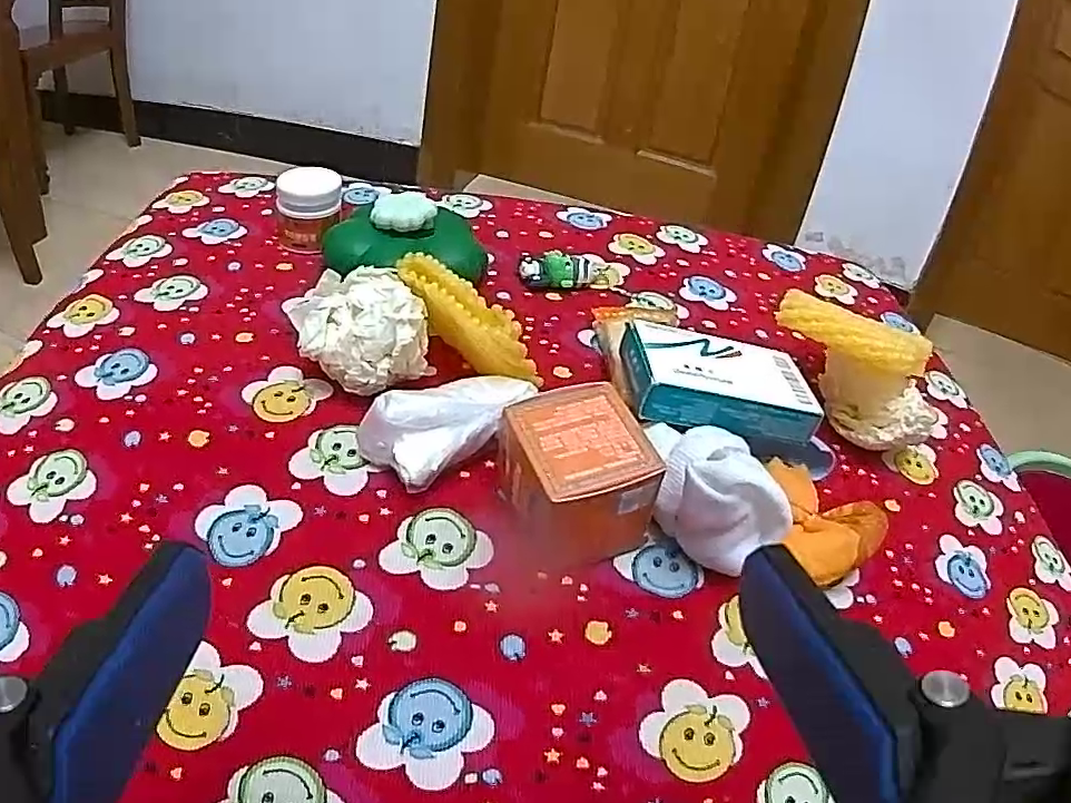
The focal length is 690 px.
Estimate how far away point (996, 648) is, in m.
0.217
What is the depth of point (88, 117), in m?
1.937
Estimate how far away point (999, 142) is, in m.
1.216
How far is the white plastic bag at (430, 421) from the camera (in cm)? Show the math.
Physical span ≈ 6.4 cm
Edge pixels: (371, 462), (497, 376)
Span in the image = sqrt((497 - 371)^2 + (462 - 376)^2) = 153 px
Depth = focal length * physical span / span in the image = 690 * 6.4 / 153 = 28.9 cm
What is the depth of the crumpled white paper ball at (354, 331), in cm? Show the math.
Physical span ≈ 5.8 cm
Edge pixels: (298, 351), (425, 307)
Span in the image = sqrt((425 - 298)^2 + (351 - 307)^2) = 134 px
Depth = focal length * physical span / span in the image = 690 * 5.8 / 134 = 29.9 cm
